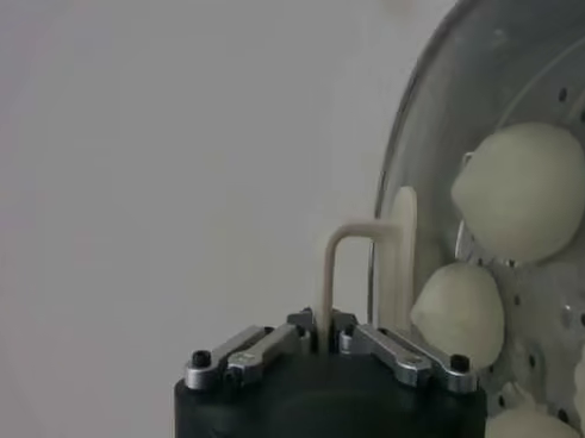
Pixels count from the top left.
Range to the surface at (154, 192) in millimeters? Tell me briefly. Roughly 487 mm.
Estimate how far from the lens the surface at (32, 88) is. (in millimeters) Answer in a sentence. The camera is 468 mm from the surface at (32, 88).
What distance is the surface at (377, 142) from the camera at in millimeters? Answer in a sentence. The surface at (377, 142) sits about 507 mm away.
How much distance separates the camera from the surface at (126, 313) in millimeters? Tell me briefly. About 490 mm.
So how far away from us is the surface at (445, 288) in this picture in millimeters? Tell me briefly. 274 mm from the camera.
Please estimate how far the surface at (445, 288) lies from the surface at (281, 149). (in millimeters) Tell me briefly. Approximately 291 mm.
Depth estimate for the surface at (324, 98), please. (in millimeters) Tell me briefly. Depth: 501 mm.
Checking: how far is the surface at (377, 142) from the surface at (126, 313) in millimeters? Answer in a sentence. That's roughly 383 mm.
